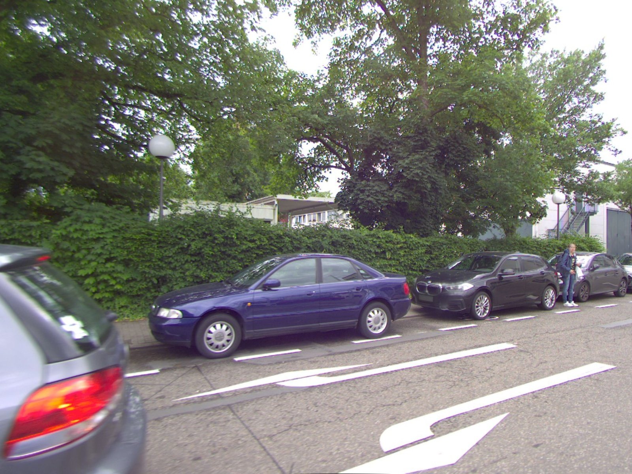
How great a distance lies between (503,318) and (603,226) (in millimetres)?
31889

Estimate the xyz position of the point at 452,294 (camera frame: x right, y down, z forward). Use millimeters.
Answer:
(2984, 1188, 8253)

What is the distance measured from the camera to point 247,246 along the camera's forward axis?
9460 millimetres

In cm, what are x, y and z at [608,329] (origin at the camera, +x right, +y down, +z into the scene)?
(532, 161, 669)

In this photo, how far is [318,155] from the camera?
59.2 feet

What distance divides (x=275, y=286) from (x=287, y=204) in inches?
1163

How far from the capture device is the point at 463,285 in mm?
8371

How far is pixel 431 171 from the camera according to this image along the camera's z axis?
12.2 m

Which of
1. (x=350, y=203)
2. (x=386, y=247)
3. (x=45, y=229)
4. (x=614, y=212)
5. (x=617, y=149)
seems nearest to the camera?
(x=45, y=229)

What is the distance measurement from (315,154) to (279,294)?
1298 cm

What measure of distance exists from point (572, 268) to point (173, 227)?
34.0ft

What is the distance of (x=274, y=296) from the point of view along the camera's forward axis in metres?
5.86

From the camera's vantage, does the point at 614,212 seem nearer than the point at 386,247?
No

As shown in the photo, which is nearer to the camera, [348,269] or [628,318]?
[348,269]

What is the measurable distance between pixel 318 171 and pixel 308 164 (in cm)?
74

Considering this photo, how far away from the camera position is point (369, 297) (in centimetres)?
657

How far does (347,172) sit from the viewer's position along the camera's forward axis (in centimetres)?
1388

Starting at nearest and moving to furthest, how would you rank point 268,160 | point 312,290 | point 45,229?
point 312,290 < point 45,229 < point 268,160

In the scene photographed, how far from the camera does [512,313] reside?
28.6 ft

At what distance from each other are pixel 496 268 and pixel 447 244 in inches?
151

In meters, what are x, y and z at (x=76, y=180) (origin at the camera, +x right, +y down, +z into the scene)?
(-5.93, -1.35, 10.14)

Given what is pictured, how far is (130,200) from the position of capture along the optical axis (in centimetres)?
1181

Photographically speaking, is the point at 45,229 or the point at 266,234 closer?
the point at 45,229
